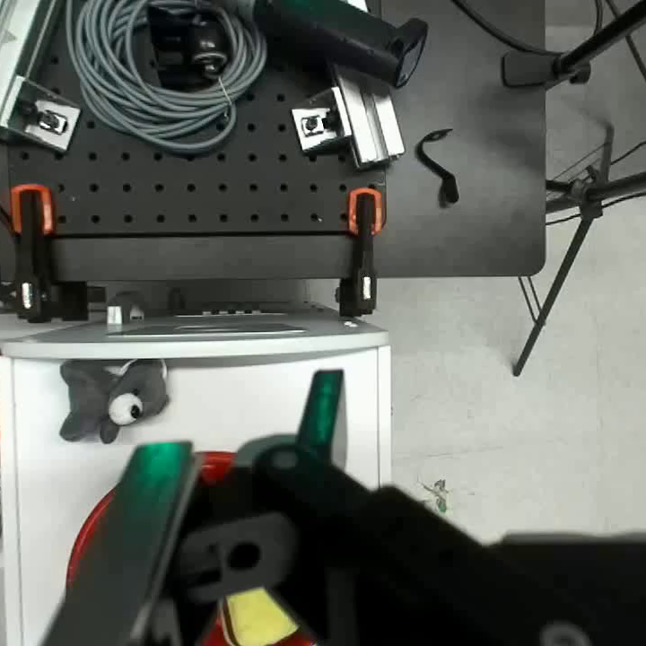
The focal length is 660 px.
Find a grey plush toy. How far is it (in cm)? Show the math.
Position in the image: (117, 400)
Edges: (114, 373), (114, 440)
Apparent size = 440 - 373 = 67 px
Actual size ~ 4.1 cm
Distance = focal length * actual size / apparent size = 660 * 4.1 / 67 = 40.4 cm
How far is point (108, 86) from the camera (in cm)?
51.5
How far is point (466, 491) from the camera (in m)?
1.339
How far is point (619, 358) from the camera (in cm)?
137.5
